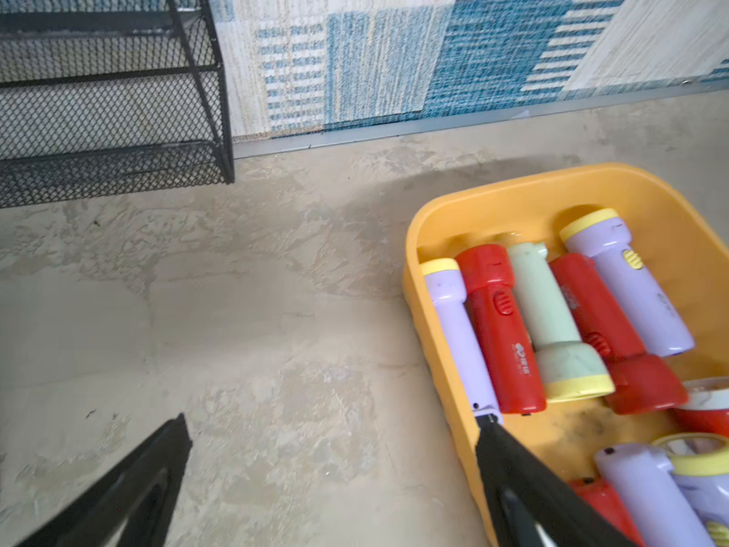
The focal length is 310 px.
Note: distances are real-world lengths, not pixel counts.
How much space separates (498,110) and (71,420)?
52.9cm

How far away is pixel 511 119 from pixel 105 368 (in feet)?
1.606

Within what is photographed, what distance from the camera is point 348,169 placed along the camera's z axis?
13.08 inches

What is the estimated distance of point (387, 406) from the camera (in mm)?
245

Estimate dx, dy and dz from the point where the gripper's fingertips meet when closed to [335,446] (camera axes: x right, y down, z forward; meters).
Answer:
(-0.014, 0.072, 0.133)

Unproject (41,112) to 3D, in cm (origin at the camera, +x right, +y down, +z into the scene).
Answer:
(-29.5, -13.7, 24.9)

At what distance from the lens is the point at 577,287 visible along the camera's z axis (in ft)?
0.910

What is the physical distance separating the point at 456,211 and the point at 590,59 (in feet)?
1.083

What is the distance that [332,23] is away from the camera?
28.5 cm

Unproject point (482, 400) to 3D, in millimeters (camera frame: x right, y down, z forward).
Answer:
(80, 82, 221)

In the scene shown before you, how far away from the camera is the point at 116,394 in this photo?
0.219 meters

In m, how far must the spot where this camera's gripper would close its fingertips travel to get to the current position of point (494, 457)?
0.045

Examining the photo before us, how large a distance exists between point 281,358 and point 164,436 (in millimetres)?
169

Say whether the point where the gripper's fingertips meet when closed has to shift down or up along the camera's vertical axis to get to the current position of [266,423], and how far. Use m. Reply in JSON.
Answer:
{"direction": "down", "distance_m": 0.058}

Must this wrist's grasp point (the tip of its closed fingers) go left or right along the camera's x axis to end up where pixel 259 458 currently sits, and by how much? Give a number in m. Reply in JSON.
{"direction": "left", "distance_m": 0.068}

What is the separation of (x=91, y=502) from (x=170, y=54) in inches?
12.21

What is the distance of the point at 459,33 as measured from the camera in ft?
1.077

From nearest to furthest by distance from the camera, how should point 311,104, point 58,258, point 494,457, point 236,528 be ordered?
point 494,457, point 236,528, point 58,258, point 311,104

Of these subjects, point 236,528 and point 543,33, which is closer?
point 236,528

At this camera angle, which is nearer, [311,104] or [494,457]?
[494,457]

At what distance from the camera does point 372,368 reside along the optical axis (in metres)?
0.254

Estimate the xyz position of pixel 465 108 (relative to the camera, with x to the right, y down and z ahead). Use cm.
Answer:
(13.1, -20.5, 41.3)

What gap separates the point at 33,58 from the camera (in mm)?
222

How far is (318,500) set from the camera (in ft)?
0.704

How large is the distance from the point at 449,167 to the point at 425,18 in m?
0.138

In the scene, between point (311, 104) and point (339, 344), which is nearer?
point (339, 344)

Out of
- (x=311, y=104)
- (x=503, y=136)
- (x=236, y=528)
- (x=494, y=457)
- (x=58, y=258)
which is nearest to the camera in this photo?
(x=494, y=457)
